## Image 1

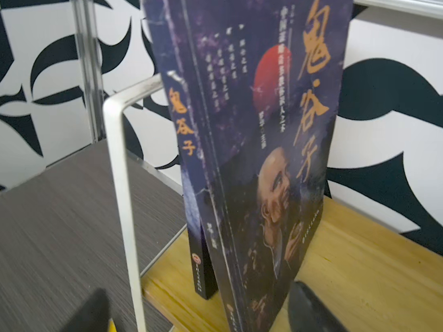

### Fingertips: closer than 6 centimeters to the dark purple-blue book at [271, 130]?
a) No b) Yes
a)

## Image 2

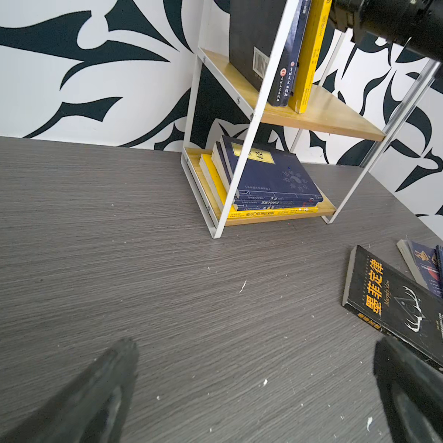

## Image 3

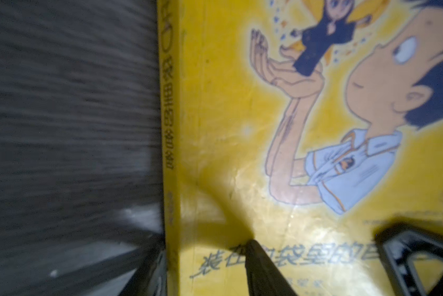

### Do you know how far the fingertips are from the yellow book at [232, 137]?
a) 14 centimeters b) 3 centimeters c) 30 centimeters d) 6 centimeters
d)

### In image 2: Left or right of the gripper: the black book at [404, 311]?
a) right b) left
a)

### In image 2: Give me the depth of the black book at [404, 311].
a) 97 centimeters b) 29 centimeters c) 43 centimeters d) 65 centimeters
c)

